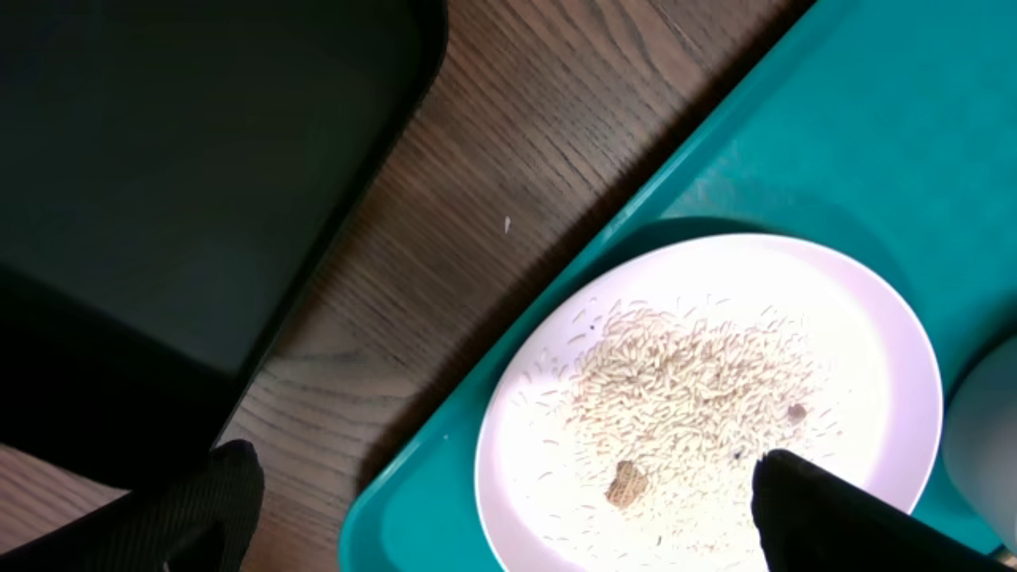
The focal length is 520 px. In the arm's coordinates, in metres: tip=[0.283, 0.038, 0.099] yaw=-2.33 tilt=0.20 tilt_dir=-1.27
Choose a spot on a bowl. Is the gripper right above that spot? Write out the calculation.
Bowl: pixel (768, 270)
Going straight down, the gripper lands at: (480, 296)
Gap right in the picture ≈ 0.109 m
Gap up in the picture ≈ 0.012 m
Picture right, in the arm's axes = (cos(yaw), sin(yaw)) = (cos(-2.33), sin(-2.33)) = (-0.688, -0.725)
Picture up, in the arm's axes = (-sin(yaw), cos(yaw)) = (0.725, -0.688)
Move = gap right × picture right + gap up × picture up = 0.109 × (-0.688, -0.725) + 0.012 × (0.725, -0.688) = (-0.066, -0.087) m
New position = tip + move = (0.283, 0.038) + (-0.066, -0.087) = (0.217, -0.049) m
Distance to move = √((-0.066)² + (-0.087)²) = 0.109 m
Lined up (within 0.02 m)? 0.109 ≥ 0.02, so no
